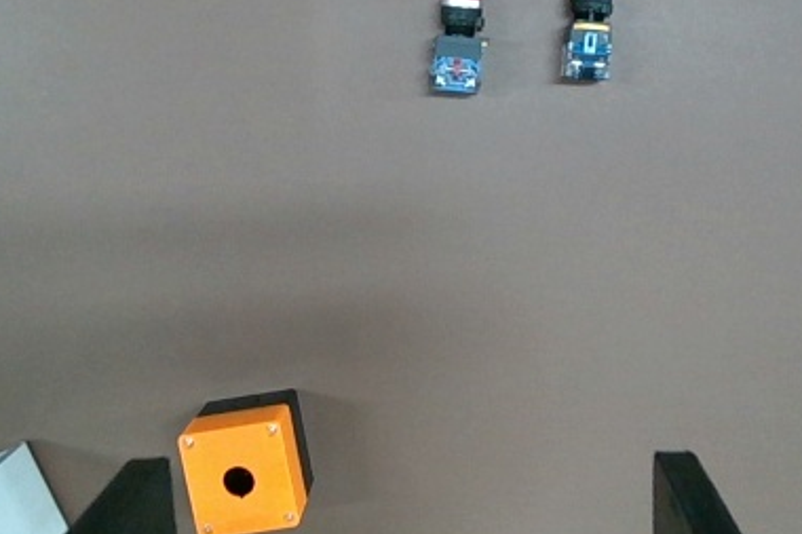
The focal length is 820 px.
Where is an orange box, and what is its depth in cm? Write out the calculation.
Position in the image: (243, 448)
Opposite edges: (183, 476), (306, 455)
Apparent span = √((306 - 183)² + (476 - 455)²) = 125 px
True span ≈ 8.4 cm
Distance from the camera = focal length × true span / apparent span = 820 × 8.4 / 125 = 55.1 cm
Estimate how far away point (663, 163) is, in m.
0.606
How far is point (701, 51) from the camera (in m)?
0.597
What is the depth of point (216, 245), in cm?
60.9
